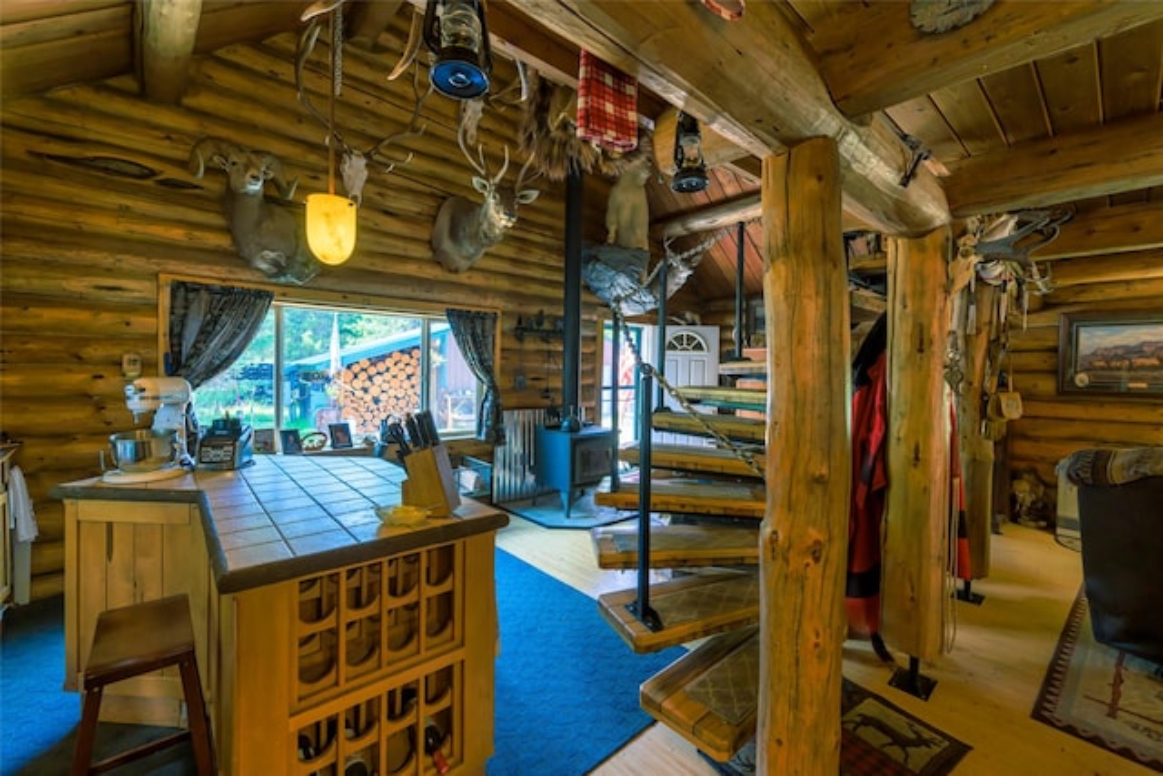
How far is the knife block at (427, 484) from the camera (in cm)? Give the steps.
Edge pixels: (442, 443), (442, 517)
Real size ≈ 26.4 cm
Apparent size = 517 - 443 = 74 px
Focal length ≈ 470 px
Depth = focal length × real size / apparent size = 470 × 26.4 / 74 = 167.7 cm
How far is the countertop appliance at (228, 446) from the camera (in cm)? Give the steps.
Edge pixels: (195, 455), (253, 455)
Real size ≈ 28.7 cm
Apparent size = 253 - 195 = 58 px
Depth = focal length × real size / apparent size = 470 × 28.7 / 58 = 232.6 cm
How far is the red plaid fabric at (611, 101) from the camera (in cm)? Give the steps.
Edge pixels: (583, 49), (630, 151)
Real size ≈ 35.3 cm
Apparent size = √((630 - 583)² + (151 - 49)²) = 112 px
Depth = focal length × real size / apparent size = 470 × 35.3 / 112 = 148.1 cm
